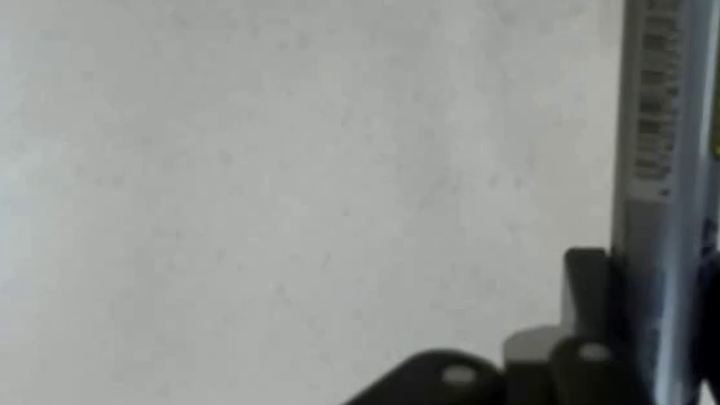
(1) How far away from the viewer does the blue marker seen at (679, 76) sit?
Solution: 14.0cm
(2) Tell me the distance from the camera to pixel (248, 356).
Solution: 39.3cm
(3) Estimate the real-world distance between the blue marker seen at (679, 76) and pixel (248, 356).
Solution: 28.2cm
(4) Tell me if pixel (340, 164) is beyond 70cm from the camera.
Solution: no
(5) So which is further, pixel (116, 212) or pixel (374, 175)?
Solution: pixel (116, 212)
(6) Could you estimate how far pixel (144, 223) is from the camera?
Solution: 39.3cm
(7) How far is it from pixel (340, 164) over to pixel (374, 175)?
Solution: 1.3cm
(8) Estimate depth: pixel (310, 91).
Solution: 34.1cm
